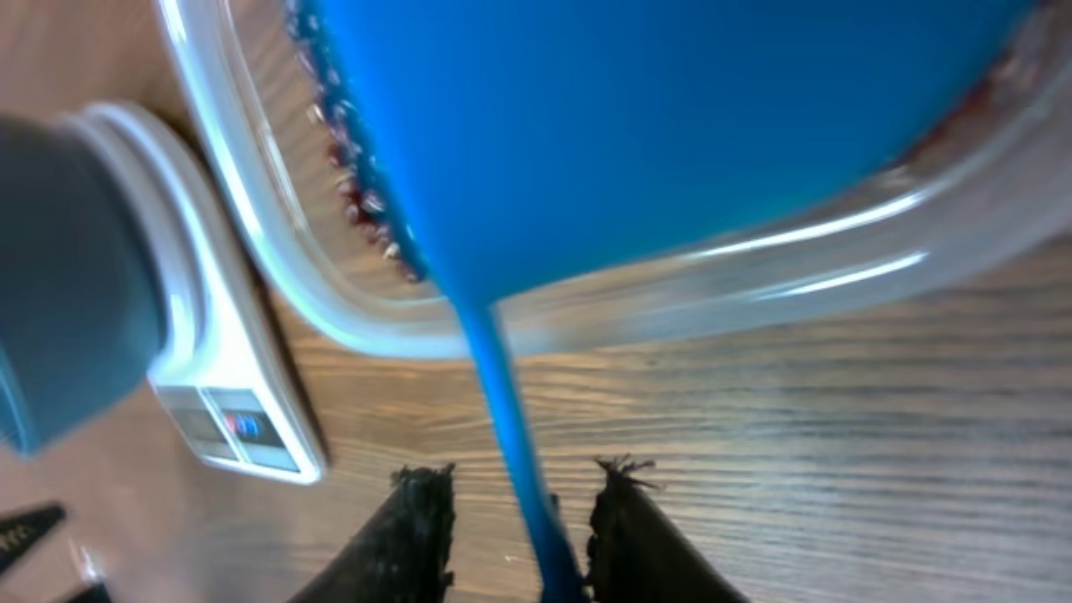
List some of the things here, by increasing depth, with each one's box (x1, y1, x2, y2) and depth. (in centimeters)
gray cup: [0, 117, 166, 456], 22.5 cm
white kitchen scale: [62, 104, 327, 484], 29.1 cm

